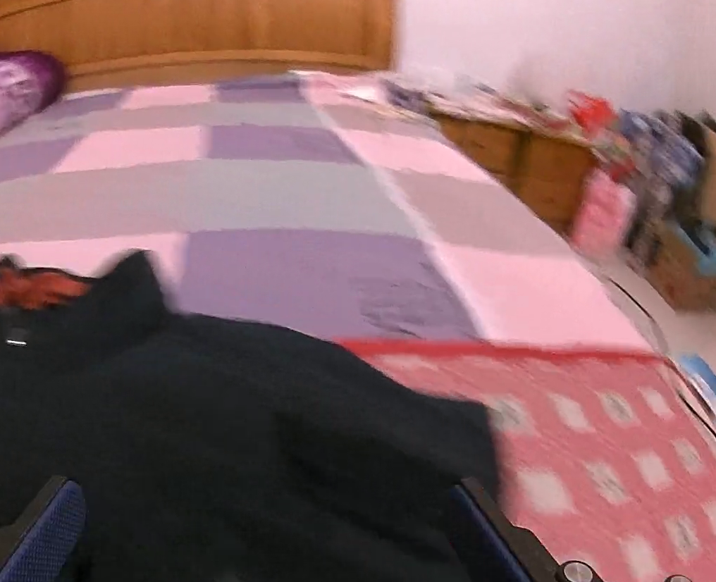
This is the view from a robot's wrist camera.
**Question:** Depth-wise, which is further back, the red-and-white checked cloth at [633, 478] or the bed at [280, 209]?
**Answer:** the bed

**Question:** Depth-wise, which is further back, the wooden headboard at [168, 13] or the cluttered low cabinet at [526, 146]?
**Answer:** the cluttered low cabinet

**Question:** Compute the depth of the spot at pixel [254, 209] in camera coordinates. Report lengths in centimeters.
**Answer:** approximately 58.7 centimeters

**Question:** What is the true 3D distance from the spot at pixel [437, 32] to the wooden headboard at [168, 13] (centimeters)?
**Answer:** approximately 103.6 centimeters

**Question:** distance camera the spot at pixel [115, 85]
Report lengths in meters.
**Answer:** approximately 1.345 meters

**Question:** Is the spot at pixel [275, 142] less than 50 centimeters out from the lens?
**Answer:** no

